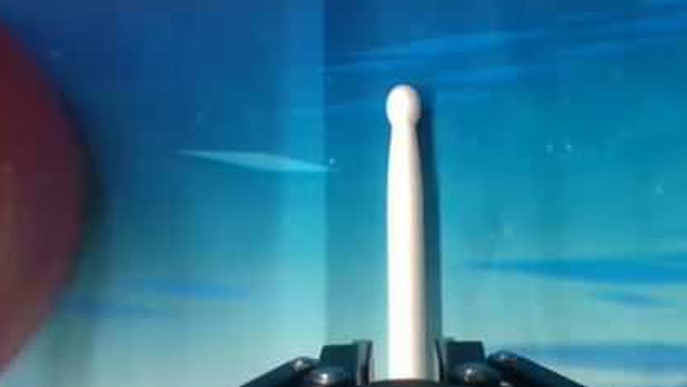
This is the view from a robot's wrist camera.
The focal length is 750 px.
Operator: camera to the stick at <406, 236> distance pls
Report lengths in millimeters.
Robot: The depth is 319 millimeters.
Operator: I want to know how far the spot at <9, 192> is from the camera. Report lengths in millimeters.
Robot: Around 259 millimeters.
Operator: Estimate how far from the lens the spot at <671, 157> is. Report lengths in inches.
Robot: It's about 12.6 inches away.
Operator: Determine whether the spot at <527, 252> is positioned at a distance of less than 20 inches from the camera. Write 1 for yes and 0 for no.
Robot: 1
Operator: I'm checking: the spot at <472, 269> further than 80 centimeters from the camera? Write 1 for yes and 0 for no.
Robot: 0
